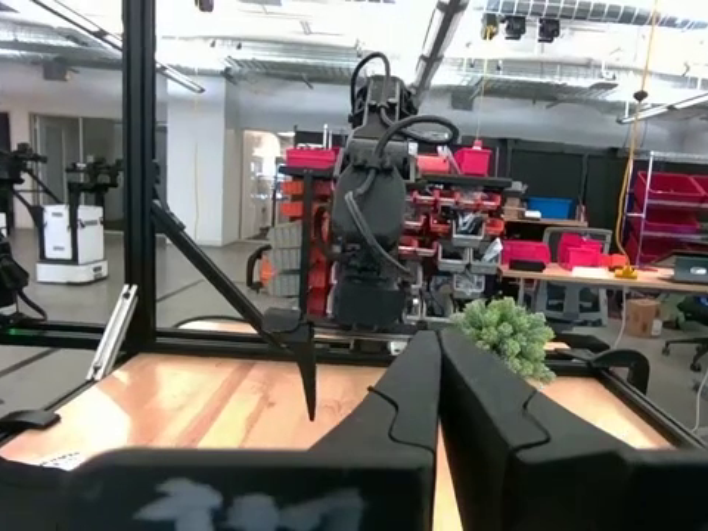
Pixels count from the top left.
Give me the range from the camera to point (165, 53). 15.7 feet
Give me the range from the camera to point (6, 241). 2.5 feet
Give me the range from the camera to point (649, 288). 6.9 feet
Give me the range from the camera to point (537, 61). 13.6 feet
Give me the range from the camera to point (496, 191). 7.1 feet
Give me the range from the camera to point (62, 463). 1.5 feet
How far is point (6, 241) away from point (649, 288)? 7.6 feet
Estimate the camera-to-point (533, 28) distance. 12.7 feet
